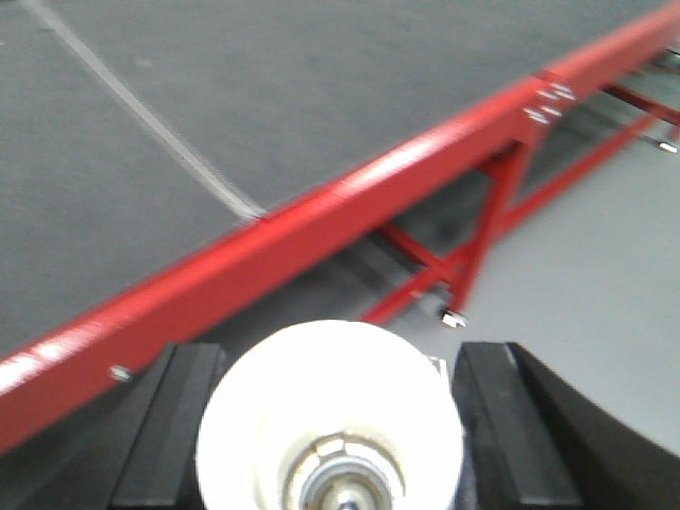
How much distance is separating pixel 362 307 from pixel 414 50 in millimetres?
768

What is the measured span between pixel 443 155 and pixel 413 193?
0.08 meters

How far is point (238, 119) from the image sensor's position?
818 millimetres

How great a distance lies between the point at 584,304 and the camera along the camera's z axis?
1499 mm

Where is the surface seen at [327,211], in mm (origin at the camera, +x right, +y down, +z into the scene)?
(-15, -34, 699)

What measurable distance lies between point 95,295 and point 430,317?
3.355ft

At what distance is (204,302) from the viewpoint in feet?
2.08

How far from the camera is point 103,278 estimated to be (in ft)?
1.96

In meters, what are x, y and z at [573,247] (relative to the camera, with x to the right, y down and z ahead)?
(0.731, 0.030, 1.652)

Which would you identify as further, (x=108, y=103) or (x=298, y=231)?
(x=108, y=103)

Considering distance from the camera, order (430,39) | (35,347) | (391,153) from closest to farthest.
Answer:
(35,347)
(391,153)
(430,39)

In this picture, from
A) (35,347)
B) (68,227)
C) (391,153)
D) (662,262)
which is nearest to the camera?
(35,347)

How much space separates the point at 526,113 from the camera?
3.066ft

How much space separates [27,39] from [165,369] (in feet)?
3.54

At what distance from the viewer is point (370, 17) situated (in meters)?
1.09

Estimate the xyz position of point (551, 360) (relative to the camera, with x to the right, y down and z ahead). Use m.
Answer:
(0.546, 0.317, 1.358)

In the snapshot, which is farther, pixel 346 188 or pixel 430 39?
pixel 430 39

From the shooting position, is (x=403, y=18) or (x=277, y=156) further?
(x=403, y=18)

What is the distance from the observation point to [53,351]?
540mm

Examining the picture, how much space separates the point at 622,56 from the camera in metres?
1.09

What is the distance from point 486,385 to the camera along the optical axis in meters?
0.10

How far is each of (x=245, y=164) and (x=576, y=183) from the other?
1.48 meters

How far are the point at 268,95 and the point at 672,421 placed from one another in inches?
47.53
